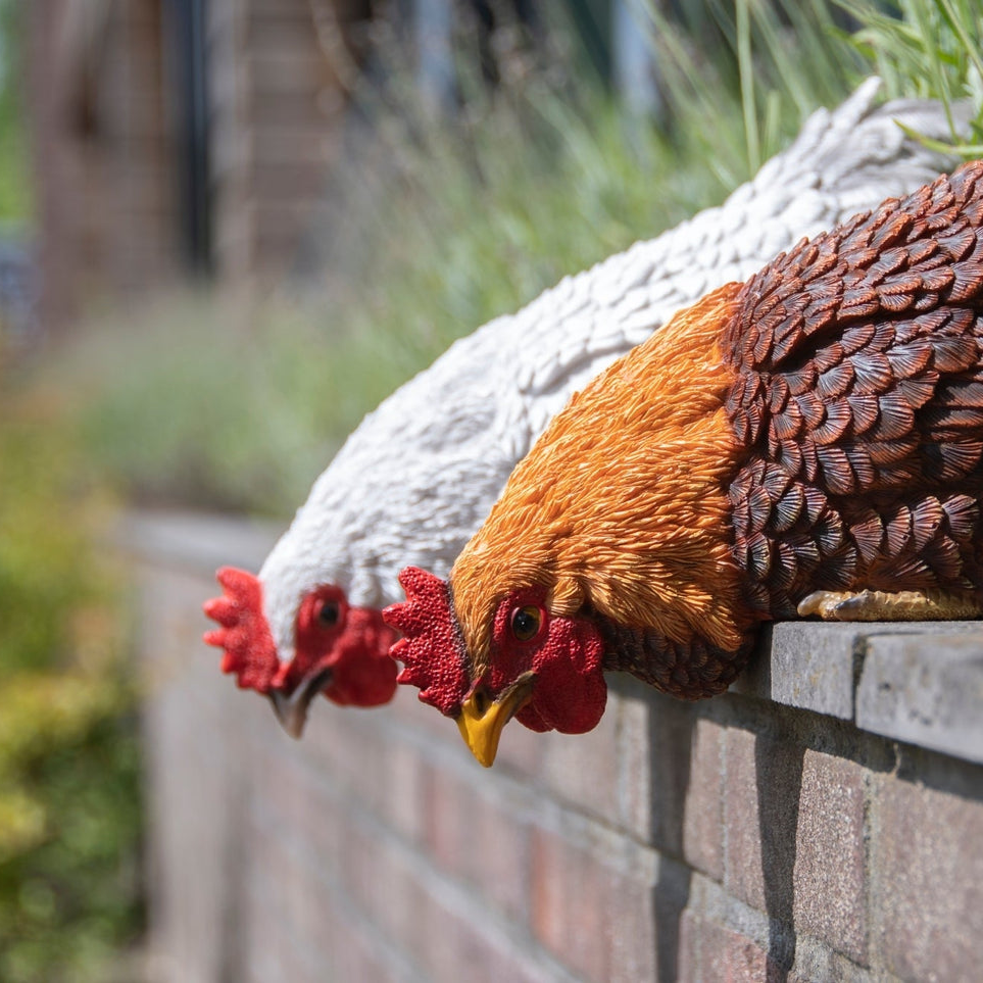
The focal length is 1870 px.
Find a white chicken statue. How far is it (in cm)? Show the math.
Pixel: (512, 403)
Endpoints: (224, 662), (931, 102)
Apparent size = √((931 − 224)² + (662 − 102)²) = 902 px
Actual size ≈ 34.4 cm
Distance from the camera = focal length × actual size ÷ apparent size = 1870 × 34.4 ÷ 902 = 71.3 cm
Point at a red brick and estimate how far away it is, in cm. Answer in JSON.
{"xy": [974, 889], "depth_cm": 52.4}
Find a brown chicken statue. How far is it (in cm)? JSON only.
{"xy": [855, 455], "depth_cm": 57.0}
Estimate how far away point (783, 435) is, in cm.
58.2
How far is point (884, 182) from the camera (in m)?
0.68
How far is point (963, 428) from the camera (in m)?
0.56
